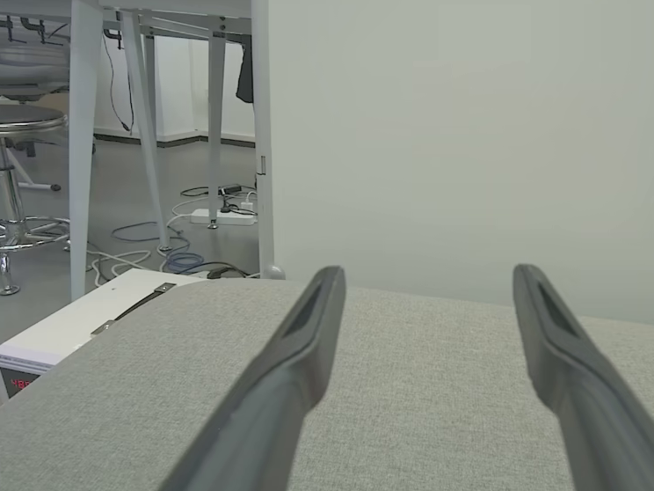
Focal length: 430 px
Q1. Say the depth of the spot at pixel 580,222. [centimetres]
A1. 64.0 cm

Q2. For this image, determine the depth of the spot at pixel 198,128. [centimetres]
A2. 319.0 cm

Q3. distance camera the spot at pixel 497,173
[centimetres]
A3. 66.2 cm

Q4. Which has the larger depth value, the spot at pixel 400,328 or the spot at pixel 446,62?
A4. the spot at pixel 446,62

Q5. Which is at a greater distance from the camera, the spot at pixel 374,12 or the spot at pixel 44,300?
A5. the spot at pixel 44,300

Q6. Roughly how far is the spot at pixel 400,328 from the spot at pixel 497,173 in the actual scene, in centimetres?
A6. 35.7 cm

